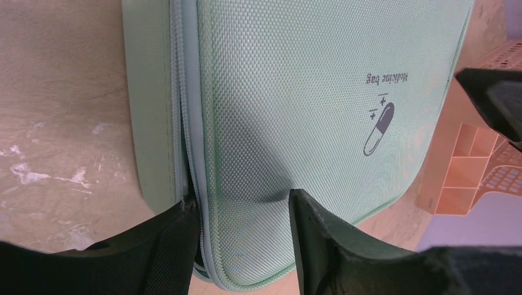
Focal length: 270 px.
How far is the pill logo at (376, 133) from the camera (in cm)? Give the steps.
True span ≈ 4.2 cm
Edge pixels: (365, 155), (393, 104)
Span in the image = √((393 - 365)² + (155 - 104)²) = 58 px
Distance from the camera = focal length × true span / span in the image = 270 × 4.2 / 58 = 19.6 cm
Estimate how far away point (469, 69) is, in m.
0.263
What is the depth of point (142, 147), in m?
0.167
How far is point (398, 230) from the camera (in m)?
0.634
